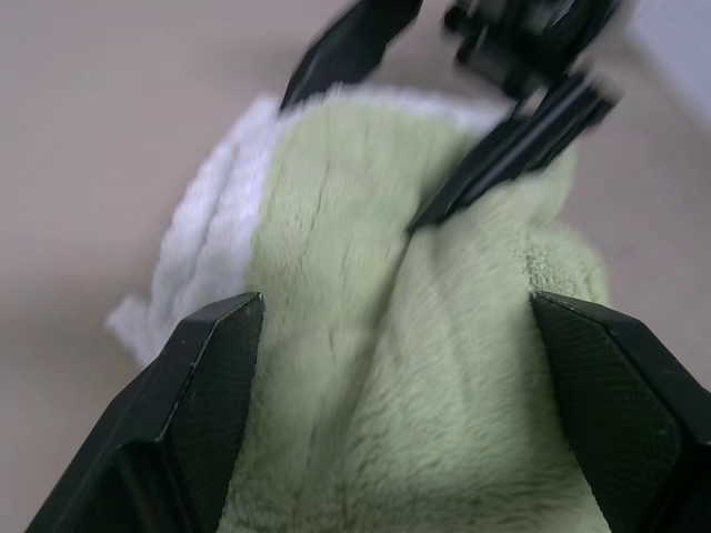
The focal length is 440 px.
### In the actual world, the towel located at [377, 368] is how far from the spot at [113, 335]? A rough figure will do.
~3 inches.

### does the camera sit more than 7 inches from the towel located at [377, 368]
Reply YES or NO.
NO.

### Of the spot at [521, 26] and the spot at [346, 385], which has the smaller depth?
The spot at [346, 385].

### Of the spot at [478, 500] and the spot at [473, 232], which has the smaller depth?
The spot at [478, 500].

